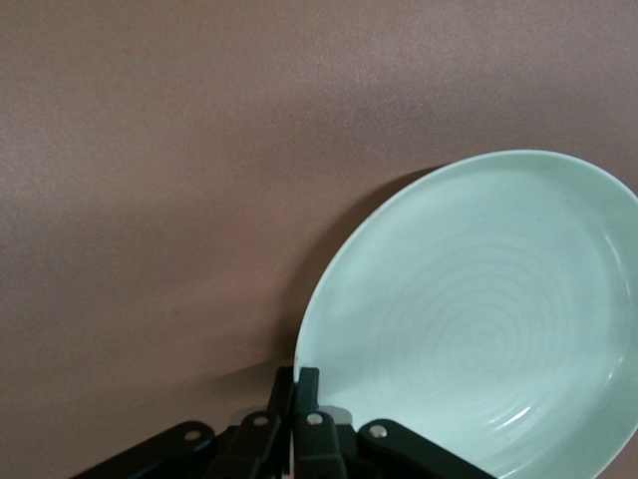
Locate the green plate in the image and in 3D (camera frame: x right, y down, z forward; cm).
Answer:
[478,318], at (6.9, 3.3, 17.0)

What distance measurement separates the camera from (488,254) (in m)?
0.162

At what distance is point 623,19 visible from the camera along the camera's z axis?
0.159 meters

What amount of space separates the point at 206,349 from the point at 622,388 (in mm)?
194

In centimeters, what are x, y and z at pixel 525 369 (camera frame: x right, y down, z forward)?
(9.7, 6.0, 18.2)

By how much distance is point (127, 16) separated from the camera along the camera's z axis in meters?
0.123

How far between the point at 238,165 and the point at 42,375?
0.107 meters

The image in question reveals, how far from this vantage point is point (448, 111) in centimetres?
15.2

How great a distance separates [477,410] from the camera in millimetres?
181

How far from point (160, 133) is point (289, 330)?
8.9 centimetres

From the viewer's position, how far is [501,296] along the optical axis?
17.0cm

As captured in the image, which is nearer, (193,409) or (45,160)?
(45,160)

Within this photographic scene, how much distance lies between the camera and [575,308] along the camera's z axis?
0.179 metres

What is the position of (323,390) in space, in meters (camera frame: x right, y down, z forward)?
(0.001, 0.060, 0.157)

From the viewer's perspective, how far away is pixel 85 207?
0.437ft

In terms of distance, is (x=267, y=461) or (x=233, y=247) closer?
(x=267, y=461)

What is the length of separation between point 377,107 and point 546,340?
134 mm
